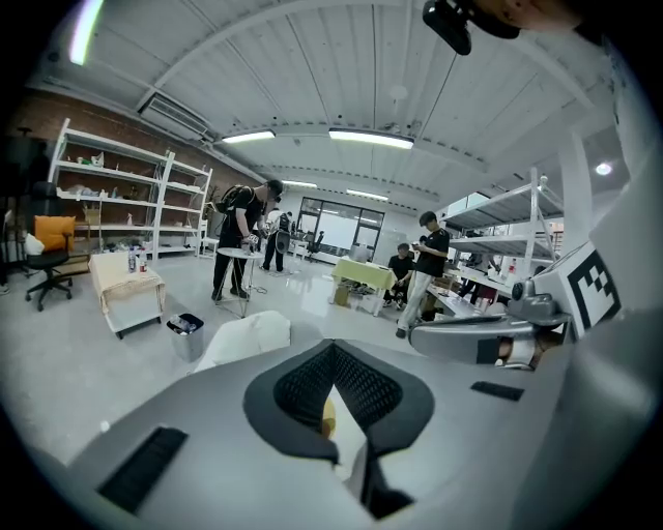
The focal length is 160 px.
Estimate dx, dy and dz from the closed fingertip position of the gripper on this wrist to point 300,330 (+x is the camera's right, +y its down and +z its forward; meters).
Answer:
(-0.180, 0.317, 0.722)

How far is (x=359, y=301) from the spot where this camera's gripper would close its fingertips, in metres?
2.883

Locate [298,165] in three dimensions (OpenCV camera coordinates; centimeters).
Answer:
(-92.9, -284.4, 396.6)

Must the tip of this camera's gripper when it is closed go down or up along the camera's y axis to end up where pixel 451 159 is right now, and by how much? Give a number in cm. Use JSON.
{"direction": "up", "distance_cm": 166.3}

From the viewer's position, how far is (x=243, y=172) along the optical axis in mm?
4070

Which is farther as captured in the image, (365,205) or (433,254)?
(365,205)

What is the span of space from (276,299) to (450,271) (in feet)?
7.891

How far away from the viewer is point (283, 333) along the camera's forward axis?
75.1 centimetres

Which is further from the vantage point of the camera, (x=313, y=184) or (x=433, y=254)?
(x=313, y=184)

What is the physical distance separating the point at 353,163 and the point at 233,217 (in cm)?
302.1

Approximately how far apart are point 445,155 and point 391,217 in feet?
10.087

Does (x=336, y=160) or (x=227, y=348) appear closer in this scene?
(x=227, y=348)

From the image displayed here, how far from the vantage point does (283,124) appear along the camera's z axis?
221.0 cm

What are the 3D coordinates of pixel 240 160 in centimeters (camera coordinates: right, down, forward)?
(-286.3, -329.1, 400.8)

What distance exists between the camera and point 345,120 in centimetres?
191.0

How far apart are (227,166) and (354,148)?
353.5 centimetres

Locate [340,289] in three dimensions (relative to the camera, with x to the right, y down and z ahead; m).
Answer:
(0.141, 0.396, 2.499)

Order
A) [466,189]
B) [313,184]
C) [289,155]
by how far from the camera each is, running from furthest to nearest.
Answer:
[313,184] → [289,155] → [466,189]

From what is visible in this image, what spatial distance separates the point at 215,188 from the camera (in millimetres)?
3217

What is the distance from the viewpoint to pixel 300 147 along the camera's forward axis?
2996mm

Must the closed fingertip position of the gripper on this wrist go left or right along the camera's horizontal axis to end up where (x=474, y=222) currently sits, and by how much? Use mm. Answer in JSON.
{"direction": "right", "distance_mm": 2156}

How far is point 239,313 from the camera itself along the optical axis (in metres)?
1.541

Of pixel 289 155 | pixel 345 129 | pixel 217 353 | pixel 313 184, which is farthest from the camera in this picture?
pixel 313 184

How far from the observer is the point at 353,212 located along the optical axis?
4.898 metres

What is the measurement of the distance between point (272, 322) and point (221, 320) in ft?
3.375

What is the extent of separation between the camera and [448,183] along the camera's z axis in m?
2.795

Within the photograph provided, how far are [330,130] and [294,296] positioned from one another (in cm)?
252.0
